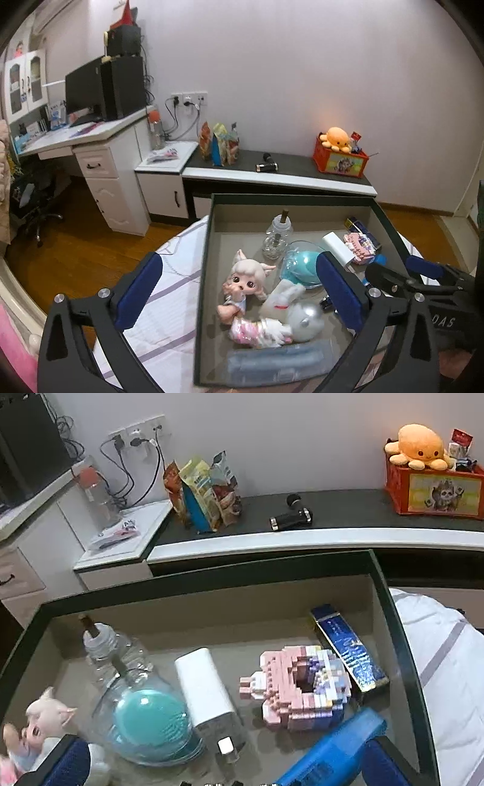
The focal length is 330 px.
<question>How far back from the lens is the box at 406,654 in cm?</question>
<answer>14.4cm</answer>
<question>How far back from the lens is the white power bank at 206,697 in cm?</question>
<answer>16.3cm</answer>
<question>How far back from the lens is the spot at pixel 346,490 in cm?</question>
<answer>110.8cm</answer>
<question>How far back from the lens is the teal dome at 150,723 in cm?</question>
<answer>17.4cm</answer>
